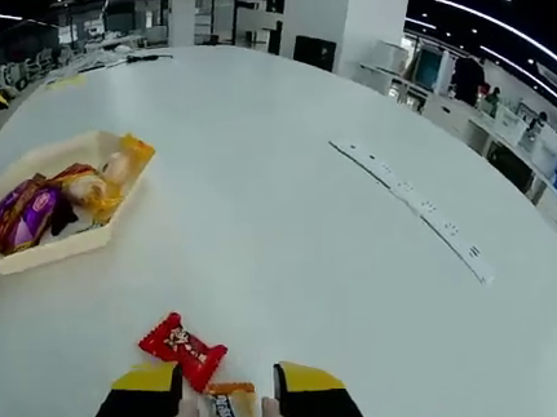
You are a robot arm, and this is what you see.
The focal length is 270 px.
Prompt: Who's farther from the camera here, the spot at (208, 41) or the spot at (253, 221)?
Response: spot at (208, 41)

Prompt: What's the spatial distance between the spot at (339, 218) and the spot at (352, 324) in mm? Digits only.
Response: 114

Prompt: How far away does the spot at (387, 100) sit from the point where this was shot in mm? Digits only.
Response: 851

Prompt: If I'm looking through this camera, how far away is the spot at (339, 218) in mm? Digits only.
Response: 263

